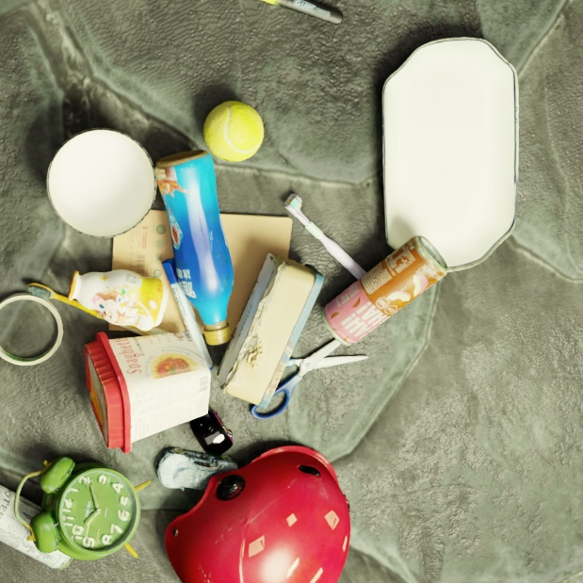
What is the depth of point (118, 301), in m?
0.946
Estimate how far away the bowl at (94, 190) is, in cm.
94.4
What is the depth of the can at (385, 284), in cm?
100.4
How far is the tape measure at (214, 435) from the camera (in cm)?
105.1
